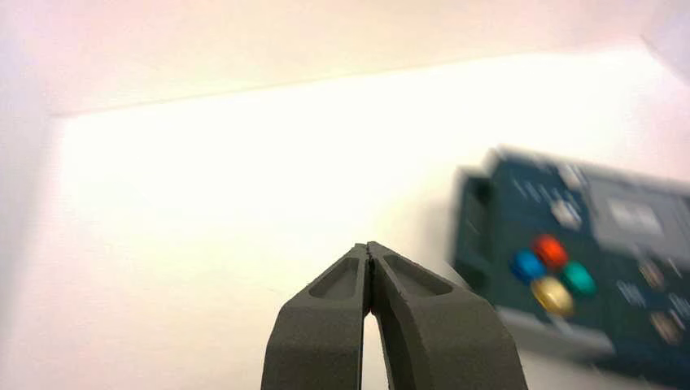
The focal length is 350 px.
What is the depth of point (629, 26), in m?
0.665
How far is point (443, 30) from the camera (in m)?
0.576
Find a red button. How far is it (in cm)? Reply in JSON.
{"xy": [549, 251], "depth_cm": 36.0}
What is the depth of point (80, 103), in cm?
52.5
